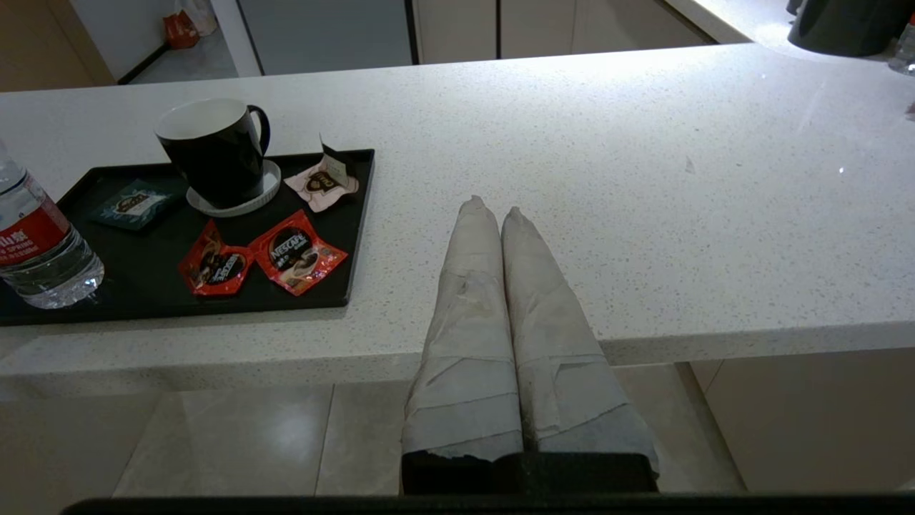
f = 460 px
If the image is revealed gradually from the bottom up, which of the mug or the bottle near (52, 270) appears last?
The mug.
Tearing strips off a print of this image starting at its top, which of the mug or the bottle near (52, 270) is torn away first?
The mug.
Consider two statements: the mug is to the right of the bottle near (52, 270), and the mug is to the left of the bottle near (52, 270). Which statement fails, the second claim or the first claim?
The second claim.
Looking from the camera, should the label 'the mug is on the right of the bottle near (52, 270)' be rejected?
No.
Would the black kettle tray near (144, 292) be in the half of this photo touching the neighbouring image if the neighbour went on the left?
Yes.
